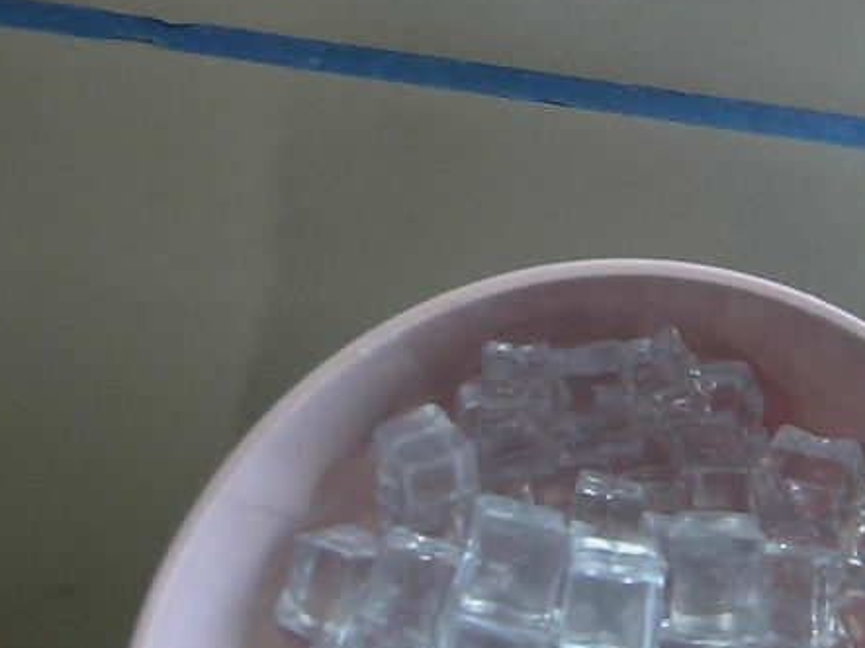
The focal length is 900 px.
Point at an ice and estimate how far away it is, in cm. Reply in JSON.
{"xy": [611, 603], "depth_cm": 21.6}
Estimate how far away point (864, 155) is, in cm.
29.3
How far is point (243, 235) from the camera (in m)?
0.283
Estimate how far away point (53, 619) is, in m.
0.271
